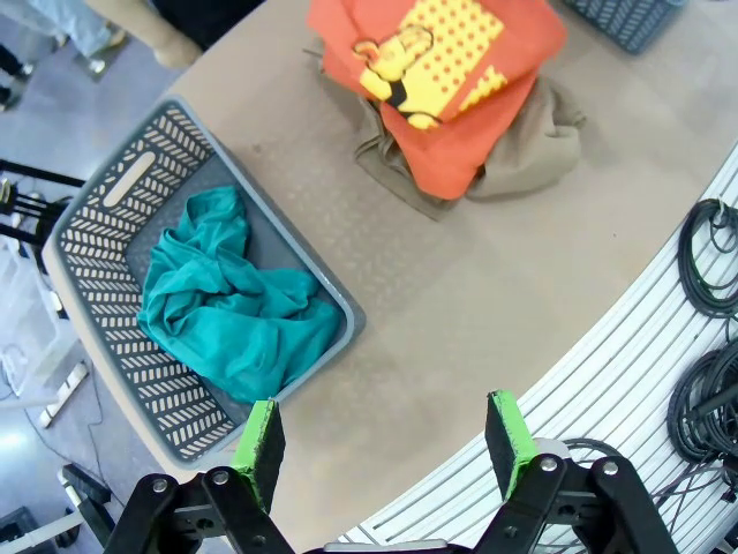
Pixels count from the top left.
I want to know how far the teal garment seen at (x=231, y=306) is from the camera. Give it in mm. 379mm or so.
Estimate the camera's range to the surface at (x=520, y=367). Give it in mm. 408mm from the camera.
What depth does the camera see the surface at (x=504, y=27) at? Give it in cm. About 30.2cm from the camera.
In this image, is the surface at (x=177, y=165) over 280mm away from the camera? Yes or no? yes
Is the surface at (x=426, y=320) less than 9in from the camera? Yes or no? no
